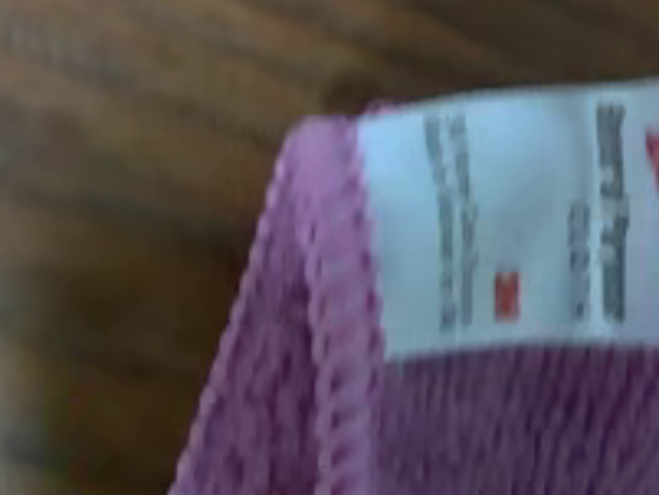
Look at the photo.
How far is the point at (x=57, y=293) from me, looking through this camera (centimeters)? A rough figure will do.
10
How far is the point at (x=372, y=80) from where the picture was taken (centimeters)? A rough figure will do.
10
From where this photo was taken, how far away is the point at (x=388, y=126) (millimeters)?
93
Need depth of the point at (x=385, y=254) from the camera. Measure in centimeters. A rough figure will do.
9
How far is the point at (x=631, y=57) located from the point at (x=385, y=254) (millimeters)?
37
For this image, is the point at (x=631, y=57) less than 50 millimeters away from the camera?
No.
